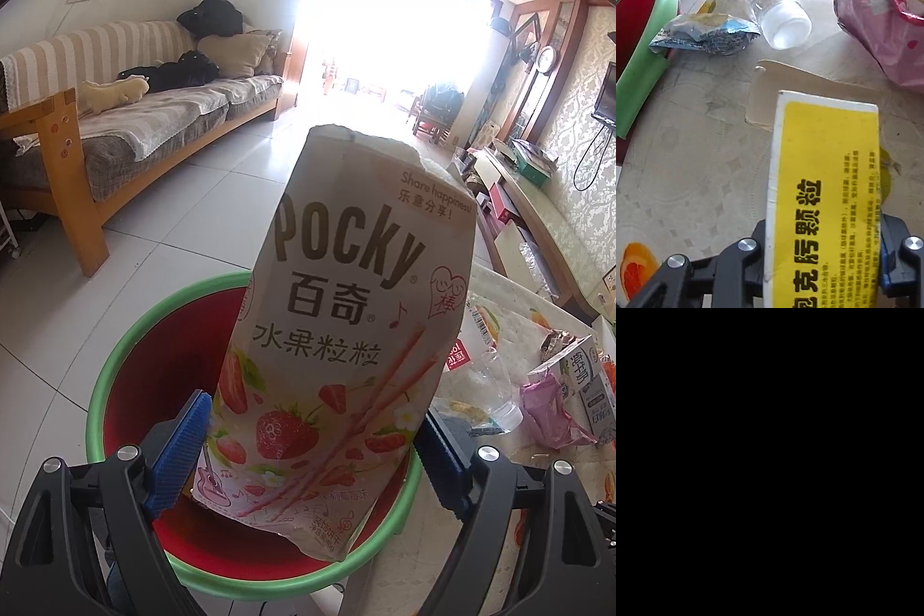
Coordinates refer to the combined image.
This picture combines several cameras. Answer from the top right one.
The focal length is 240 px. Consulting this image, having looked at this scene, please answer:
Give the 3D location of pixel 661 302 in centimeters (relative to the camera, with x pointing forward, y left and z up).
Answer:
(6.5, 4.0, -4.9)

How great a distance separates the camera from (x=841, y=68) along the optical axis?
0.482 feet

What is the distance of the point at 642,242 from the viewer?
0.167 meters

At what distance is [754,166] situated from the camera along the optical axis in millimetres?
150

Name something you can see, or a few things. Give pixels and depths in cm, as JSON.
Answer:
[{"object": "pink bag", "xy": [918, 48], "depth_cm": 9.7}, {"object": "yellow medicine box", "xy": [824, 237], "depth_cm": 7.6}, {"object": "blue wrapper", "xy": [706, 36], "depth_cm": 15.6}]

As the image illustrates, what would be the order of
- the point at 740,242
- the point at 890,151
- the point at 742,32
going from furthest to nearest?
1. the point at 742,32
2. the point at 890,151
3. the point at 740,242

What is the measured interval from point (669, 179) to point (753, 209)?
0.070m

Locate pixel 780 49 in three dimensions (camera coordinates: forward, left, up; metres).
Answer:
(0.165, -0.005, 0.075)

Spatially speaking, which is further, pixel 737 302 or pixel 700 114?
pixel 700 114

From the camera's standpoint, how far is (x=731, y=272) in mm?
73

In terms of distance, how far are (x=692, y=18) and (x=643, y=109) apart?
0.087 m

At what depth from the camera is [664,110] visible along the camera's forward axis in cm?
18.4

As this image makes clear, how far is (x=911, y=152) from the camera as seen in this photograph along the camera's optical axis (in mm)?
122

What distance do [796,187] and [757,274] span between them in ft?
0.112

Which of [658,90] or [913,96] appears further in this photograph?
[658,90]

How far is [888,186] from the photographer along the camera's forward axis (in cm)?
12.3

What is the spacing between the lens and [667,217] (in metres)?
0.163

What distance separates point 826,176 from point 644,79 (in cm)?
17.3
